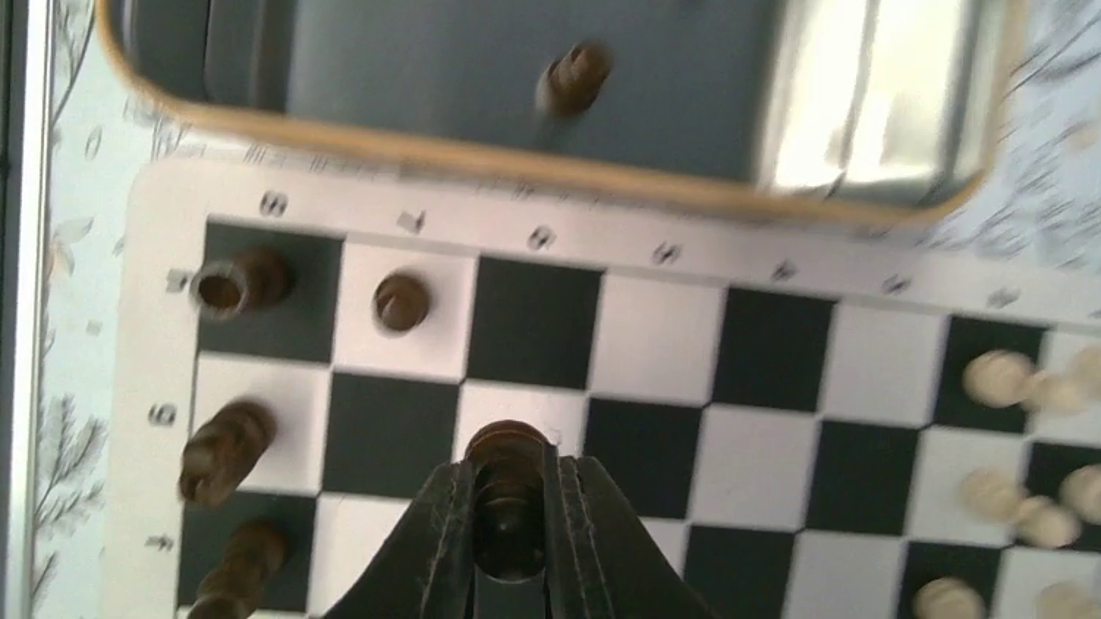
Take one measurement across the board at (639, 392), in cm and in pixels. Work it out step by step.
Actual size ≈ 25.6 cm
Edge pixels: (117, 388), (967, 396)
Size in pixels = √((967 - 117)² + (396 - 388)²) = 850 px
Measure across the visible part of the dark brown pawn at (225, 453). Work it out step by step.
Actual size ≈ 1.6 cm
Edge pixels: (196, 430), (248, 472)
Size in pixels = √((248 - 196)² + (472 - 430)²) = 67 px
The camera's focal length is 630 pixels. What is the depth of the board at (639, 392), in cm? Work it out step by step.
Depth = focal length × actual size / size in pixels = 630 × 25.6 / 850 = 19.0 cm
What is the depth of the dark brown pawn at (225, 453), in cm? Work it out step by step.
Depth = focal length × actual size / size in pixels = 630 × 1.6 / 67 = 15.0 cm
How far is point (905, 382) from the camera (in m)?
0.196
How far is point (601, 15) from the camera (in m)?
0.174
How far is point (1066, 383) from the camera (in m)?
0.180
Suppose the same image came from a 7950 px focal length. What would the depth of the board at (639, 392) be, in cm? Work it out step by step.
Depth = focal length × actual size / size in pixels = 7950 × 25.6 / 850 = 239.4 cm
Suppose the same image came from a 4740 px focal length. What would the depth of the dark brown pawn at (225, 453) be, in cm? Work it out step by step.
Depth = focal length × actual size / size in pixels = 4740 × 1.6 / 67 = 113.2 cm
